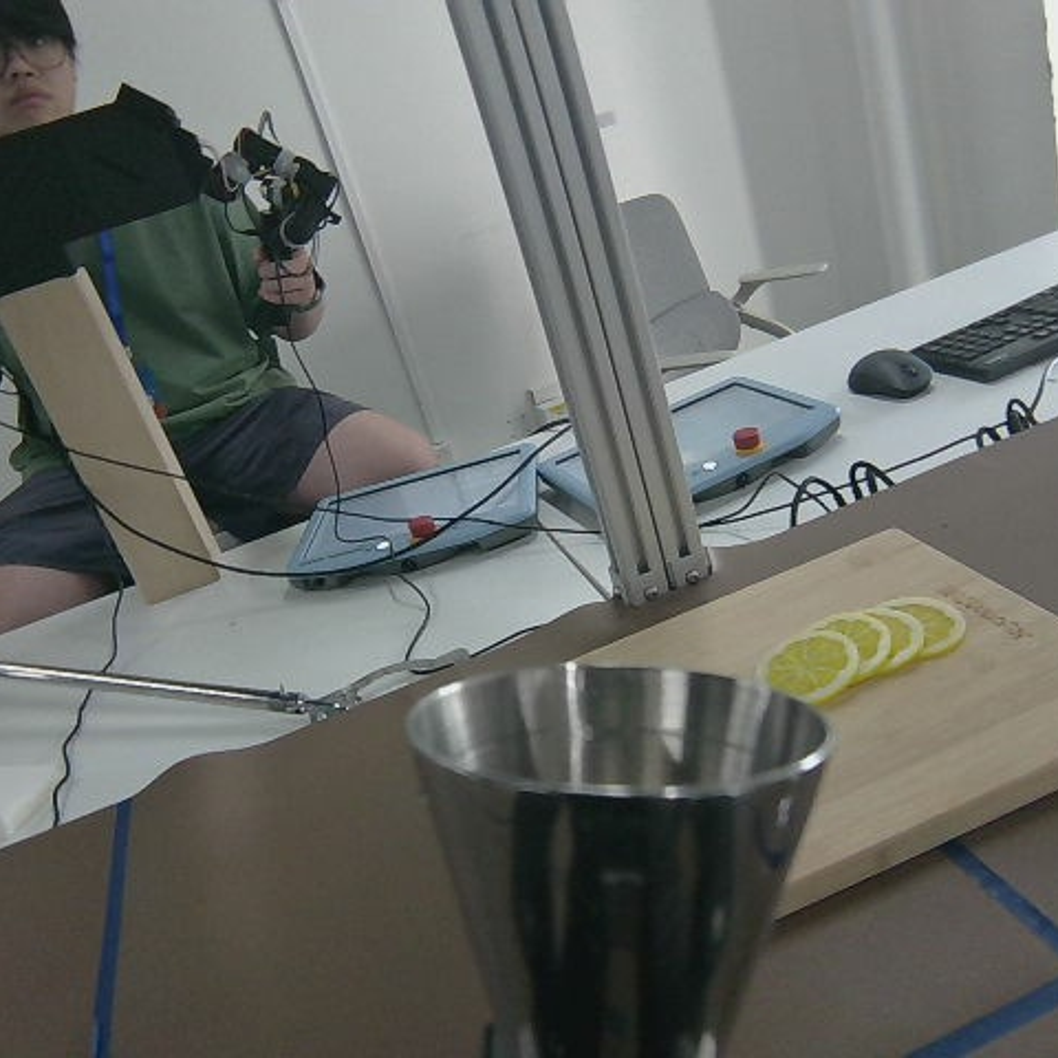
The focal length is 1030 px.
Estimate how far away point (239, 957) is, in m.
0.53
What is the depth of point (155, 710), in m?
1.01
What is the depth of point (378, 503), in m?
1.26
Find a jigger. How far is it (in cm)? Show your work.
Pixel: (585, 942)
Endpoints: (448, 860), (790, 860)
Size in the image = 790 - 448 = 342 px
True size ~ 7.9 cm
Distance = focal length * true size / size in the image = 1030 * 7.9 / 342 = 23.8 cm
